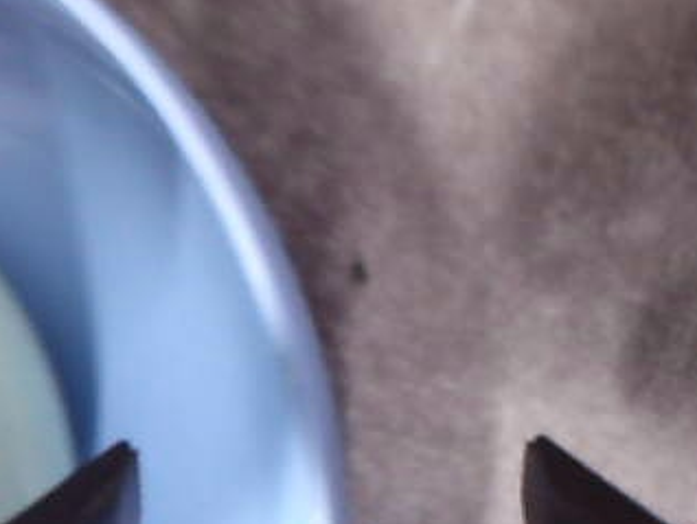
What's the camera's distance to the plate near (158,283)? Give it in mm. Answer: 165 mm
Work out how far the spot at (581,380) is from the camera's viewpoint. Give it in mm. Answer: 136 mm
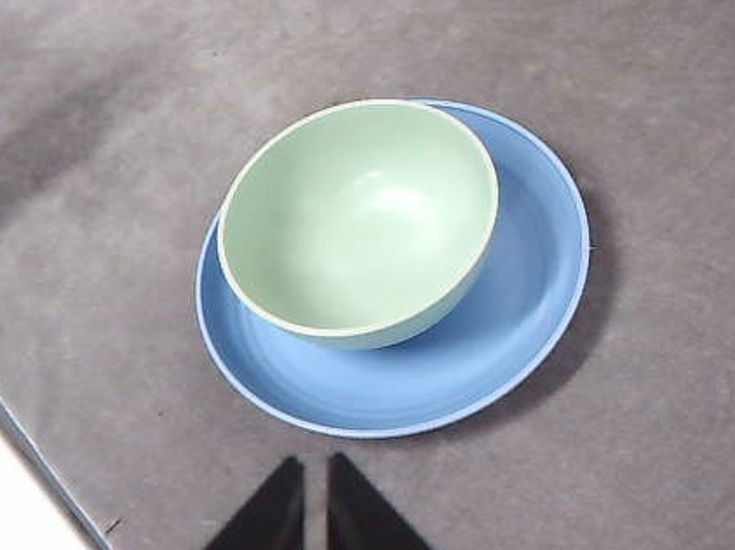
What's the camera's distance to the blue plate near (526,315)? Give it in mm. Answer: 378 mm
Work out how far the spot at (159,80) is from the camera's viewpoint. Give it in mm. Answer: 540 mm
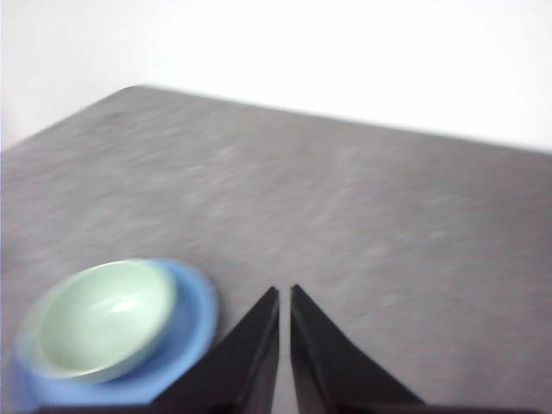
What's the camera's distance to the green bowl near (104,318)? Give it in mm. Answer: 441 mm
Work out how far the spot at (316,400) is from the camera's viewpoint. Give it in mm. Answer: 80 mm
